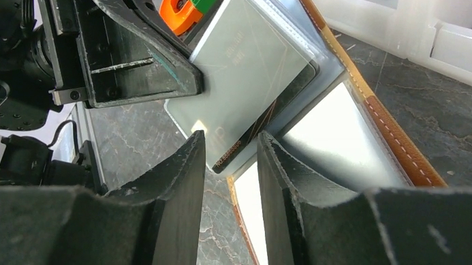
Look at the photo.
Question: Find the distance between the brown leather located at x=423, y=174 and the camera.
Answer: 3.9 inches

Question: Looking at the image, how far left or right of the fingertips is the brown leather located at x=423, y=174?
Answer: right: 2.6 inches

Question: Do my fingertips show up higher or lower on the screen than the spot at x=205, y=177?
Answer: higher

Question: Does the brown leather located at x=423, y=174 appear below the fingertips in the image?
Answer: yes

